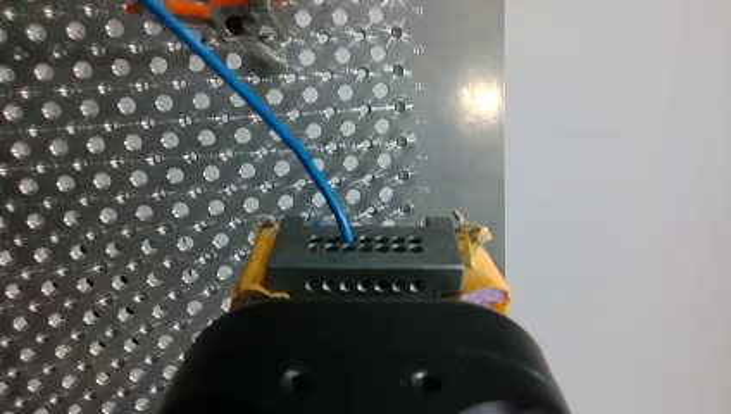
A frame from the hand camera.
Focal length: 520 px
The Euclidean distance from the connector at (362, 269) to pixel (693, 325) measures 38.5 centimetres.
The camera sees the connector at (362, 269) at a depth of 11.4 centimetres.
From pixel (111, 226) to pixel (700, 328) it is 42.4 centimetres.
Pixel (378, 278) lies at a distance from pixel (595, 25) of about 30.2 centimetres.
